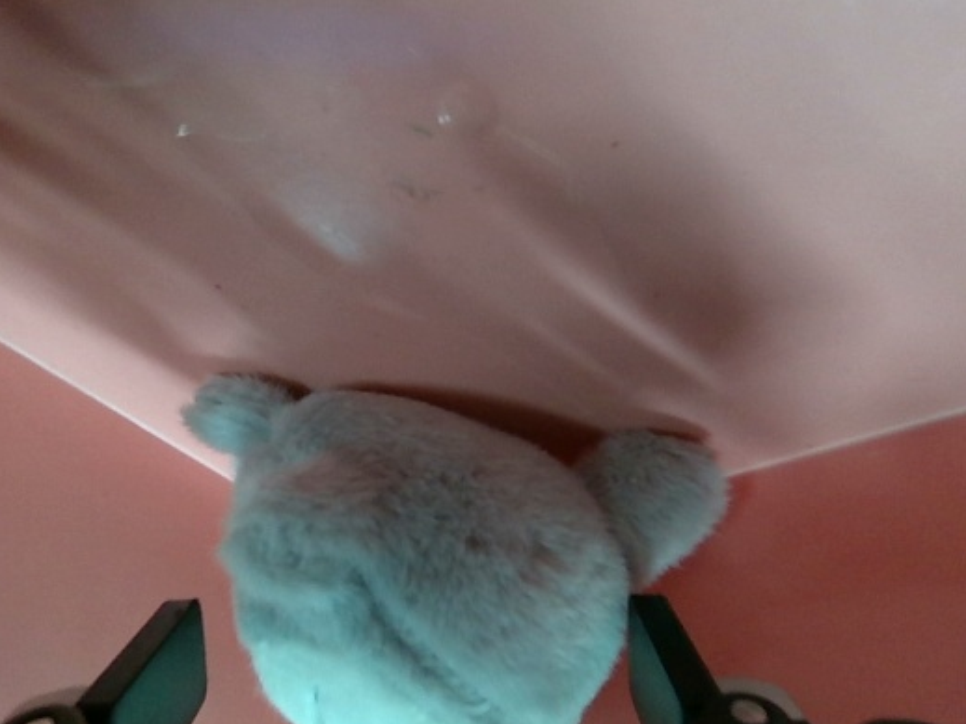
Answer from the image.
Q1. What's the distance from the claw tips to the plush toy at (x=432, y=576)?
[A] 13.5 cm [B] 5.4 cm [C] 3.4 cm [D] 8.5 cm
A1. [B]

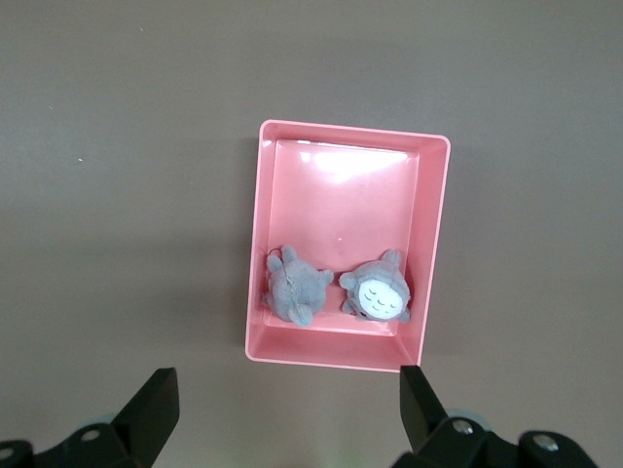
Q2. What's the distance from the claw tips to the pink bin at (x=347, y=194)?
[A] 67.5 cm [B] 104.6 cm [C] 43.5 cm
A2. [C]

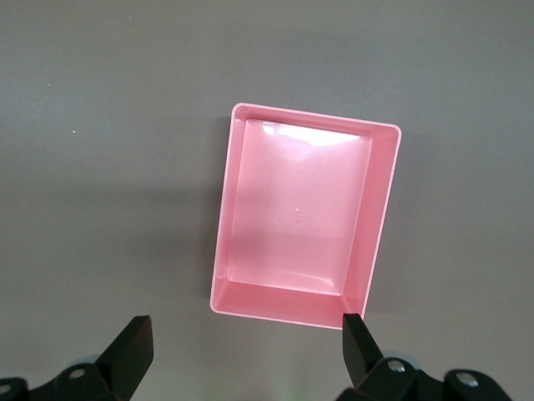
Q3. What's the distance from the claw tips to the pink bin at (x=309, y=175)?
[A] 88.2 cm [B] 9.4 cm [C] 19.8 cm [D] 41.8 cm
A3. [D]

